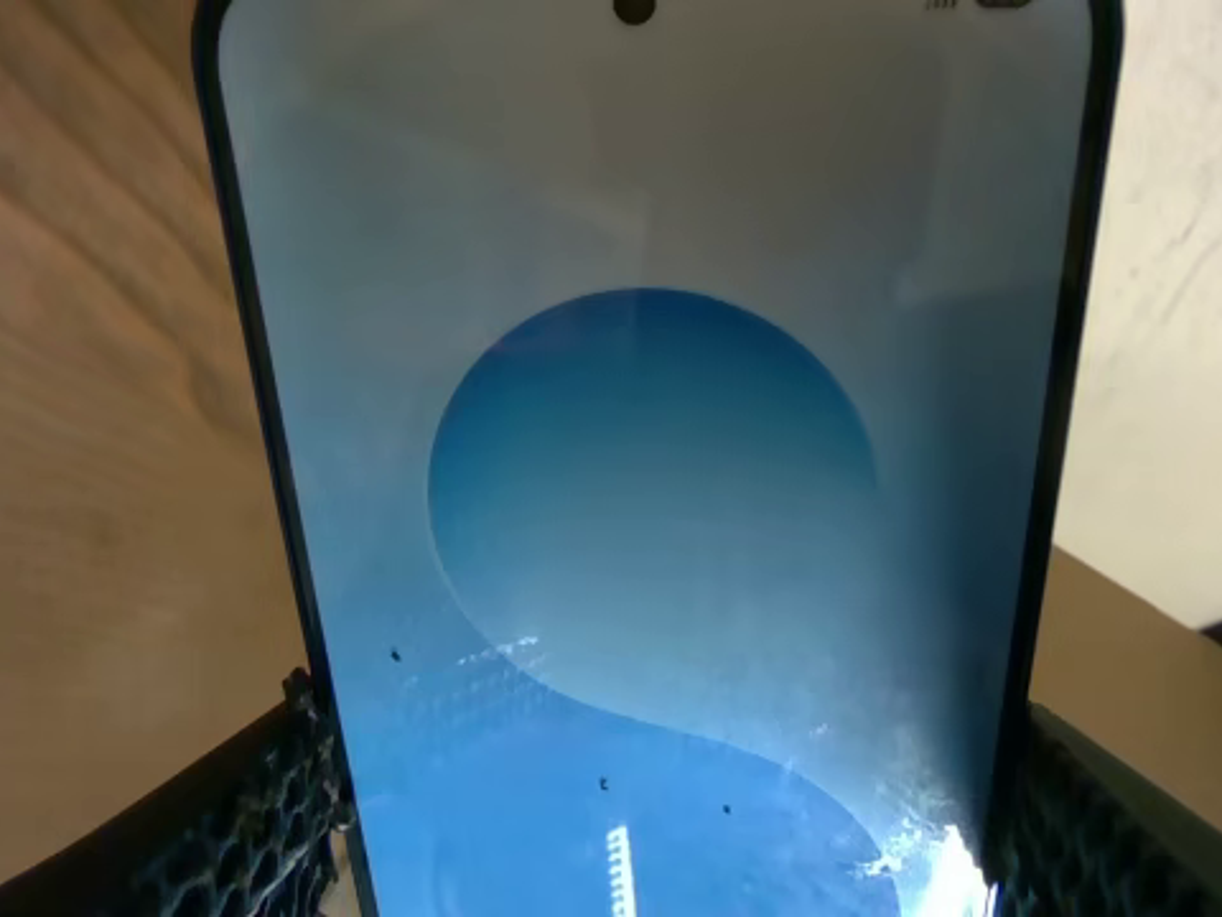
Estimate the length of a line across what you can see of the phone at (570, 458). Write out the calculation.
Real size ≈ 7.3 cm
Endpoints: (271, 458), (1060, 458)
Size in the image = 1060 − 271 = 789 px
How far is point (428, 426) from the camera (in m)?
0.076
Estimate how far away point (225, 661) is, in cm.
25.6
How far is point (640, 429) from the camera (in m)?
0.075
